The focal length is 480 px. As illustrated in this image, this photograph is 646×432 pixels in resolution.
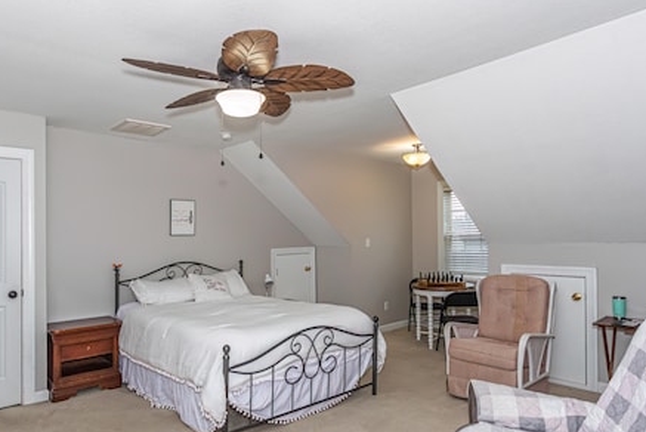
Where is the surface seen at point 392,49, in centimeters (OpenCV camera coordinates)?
(40, -98, 289)

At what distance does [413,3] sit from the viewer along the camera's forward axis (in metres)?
2.35

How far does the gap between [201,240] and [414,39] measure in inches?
145

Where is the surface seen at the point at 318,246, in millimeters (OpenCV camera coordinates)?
(-79, 440, 6854)

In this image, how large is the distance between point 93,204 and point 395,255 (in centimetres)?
433

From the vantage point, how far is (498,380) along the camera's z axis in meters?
3.95

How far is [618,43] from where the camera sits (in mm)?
2727

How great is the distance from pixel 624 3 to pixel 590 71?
0.53m

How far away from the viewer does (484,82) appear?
10.8 feet

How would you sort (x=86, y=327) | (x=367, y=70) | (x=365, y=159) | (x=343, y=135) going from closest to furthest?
1. (x=367, y=70)
2. (x=86, y=327)
3. (x=343, y=135)
4. (x=365, y=159)

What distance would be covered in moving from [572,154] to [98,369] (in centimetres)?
437

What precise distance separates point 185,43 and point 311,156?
3163 mm

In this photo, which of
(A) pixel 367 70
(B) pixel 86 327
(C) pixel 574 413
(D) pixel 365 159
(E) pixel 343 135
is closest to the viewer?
(C) pixel 574 413

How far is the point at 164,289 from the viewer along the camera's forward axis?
4.70 m

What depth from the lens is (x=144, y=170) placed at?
5106 mm

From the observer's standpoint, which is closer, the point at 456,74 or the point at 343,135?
the point at 456,74

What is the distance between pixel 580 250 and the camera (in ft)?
14.9

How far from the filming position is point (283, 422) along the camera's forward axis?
353cm

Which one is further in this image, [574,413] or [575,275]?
[575,275]

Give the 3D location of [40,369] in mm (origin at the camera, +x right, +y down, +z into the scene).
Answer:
(-2507, 1357, 4026)

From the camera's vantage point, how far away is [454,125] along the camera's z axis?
373 centimetres

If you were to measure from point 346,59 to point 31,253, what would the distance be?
3.13 m

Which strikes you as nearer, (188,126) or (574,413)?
(574,413)
